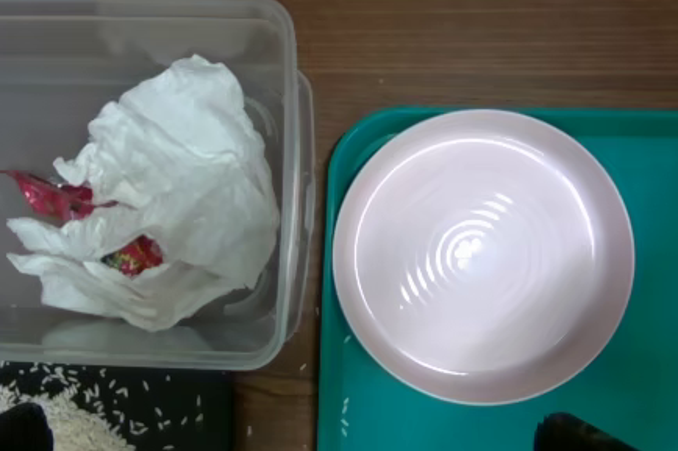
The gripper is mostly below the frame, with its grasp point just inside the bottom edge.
Teleop check — nudging the hand 4 inches forward, would it still be short of the white napkin near (171, 159)? Return a boolean.
Answer:
True
Estimate the straight-line distance from the gripper tips to the white plate near (483, 248). No need to be exact.
Answer:
~11 inches.
Relative to the gripper, how far over to the left or right is the white napkin near (171, 159)? No need to be exact.
Answer:
Left 3 inches.
